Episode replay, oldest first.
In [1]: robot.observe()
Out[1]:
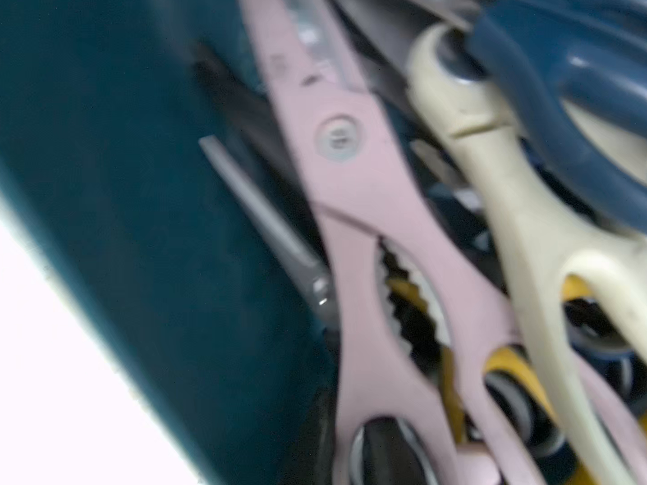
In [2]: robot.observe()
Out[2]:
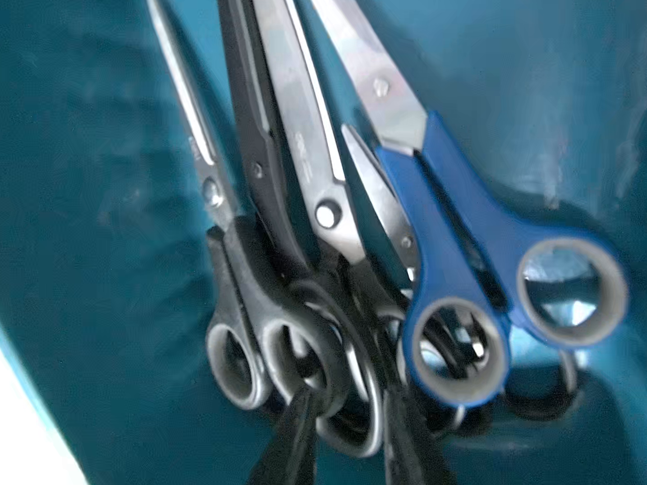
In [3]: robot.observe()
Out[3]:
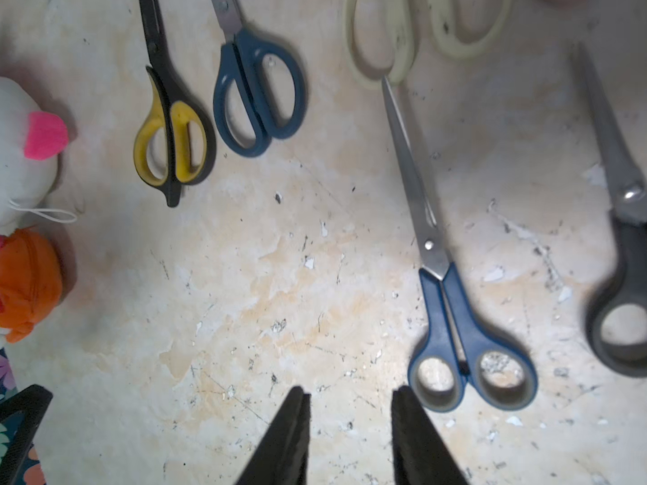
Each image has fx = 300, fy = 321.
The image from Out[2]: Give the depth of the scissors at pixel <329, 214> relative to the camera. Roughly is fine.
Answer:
The scene depth at the scissors at pixel <329, 214> is 10 cm.
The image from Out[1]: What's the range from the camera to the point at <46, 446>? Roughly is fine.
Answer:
Seen from the camera, the point at <46, 446> lies at a depth of 20 cm.
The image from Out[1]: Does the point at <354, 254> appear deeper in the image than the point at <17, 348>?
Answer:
No.
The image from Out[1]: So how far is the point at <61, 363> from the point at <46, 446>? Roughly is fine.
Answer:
The point at <46, 446> lies at a distance from the point at <61, 363> of about 7 cm.
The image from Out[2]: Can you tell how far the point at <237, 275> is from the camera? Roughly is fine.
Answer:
Seen from the camera, the point at <237, 275> lies at a depth of 10 cm.
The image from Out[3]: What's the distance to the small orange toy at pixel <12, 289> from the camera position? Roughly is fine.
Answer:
From the look of it, the small orange toy at pixel <12, 289> is 28 cm from the camera.
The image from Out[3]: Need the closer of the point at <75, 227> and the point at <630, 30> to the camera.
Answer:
Of the point at <75, 227> and the point at <630, 30>, the camera is closer to the point at <630, 30>.
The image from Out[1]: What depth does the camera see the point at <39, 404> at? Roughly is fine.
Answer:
From the look of it, the point at <39, 404> is 19 cm from the camera.
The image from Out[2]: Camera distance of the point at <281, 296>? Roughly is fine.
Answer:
The point at <281, 296> sits 9 cm from the camera.
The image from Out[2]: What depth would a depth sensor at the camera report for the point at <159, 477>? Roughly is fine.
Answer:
The point at <159, 477> has a depth from the camera of 10 cm.
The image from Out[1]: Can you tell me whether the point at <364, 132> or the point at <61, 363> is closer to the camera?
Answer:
When the point at <364, 132> and the point at <61, 363> are compared by distance to the camera, the closer is the point at <364, 132>.
